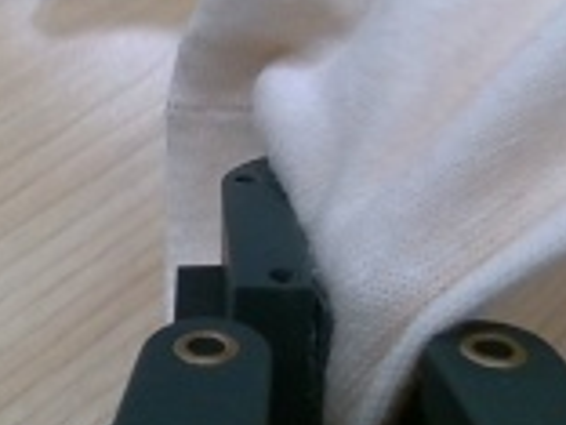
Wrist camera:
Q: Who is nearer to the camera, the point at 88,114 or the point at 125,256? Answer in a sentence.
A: I'd say the point at 125,256.
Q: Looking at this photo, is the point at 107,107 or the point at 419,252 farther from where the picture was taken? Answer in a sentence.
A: That's the point at 107,107.
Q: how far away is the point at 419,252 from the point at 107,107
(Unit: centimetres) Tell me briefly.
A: roughly 11.8 centimeters
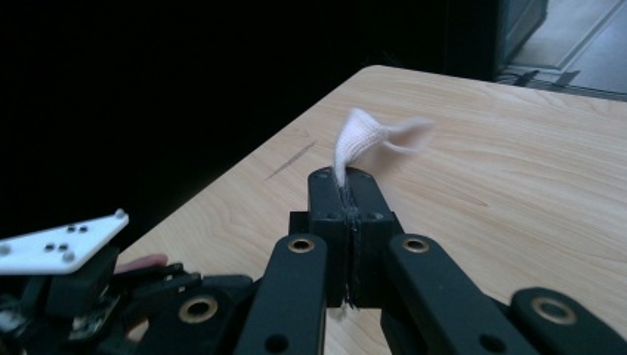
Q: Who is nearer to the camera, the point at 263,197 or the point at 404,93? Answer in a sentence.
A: I'd say the point at 263,197.
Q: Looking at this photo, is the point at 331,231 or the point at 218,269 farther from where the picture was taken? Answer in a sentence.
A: That's the point at 218,269.
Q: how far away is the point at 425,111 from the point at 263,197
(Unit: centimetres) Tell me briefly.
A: roughly 23.1 centimeters
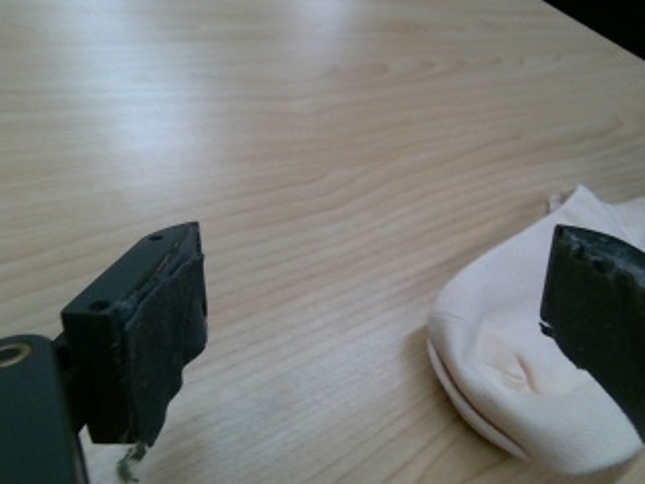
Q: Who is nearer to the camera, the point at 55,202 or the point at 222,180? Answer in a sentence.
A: I'd say the point at 55,202.
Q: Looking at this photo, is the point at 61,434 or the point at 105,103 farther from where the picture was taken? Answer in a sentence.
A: That's the point at 105,103.
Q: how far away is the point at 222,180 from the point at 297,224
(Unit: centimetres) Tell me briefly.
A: roughly 3.9 centimeters
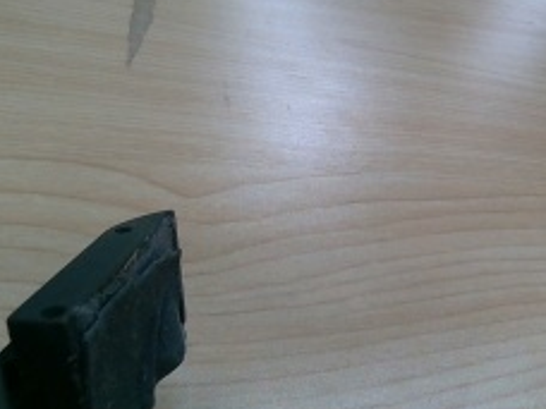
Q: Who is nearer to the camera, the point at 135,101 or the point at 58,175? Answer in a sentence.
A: I'd say the point at 58,175.
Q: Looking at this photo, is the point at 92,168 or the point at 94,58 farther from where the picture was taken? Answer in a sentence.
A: That's the point at 94,58.
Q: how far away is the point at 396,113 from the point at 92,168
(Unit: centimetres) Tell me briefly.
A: roughly 11.8 centimeters
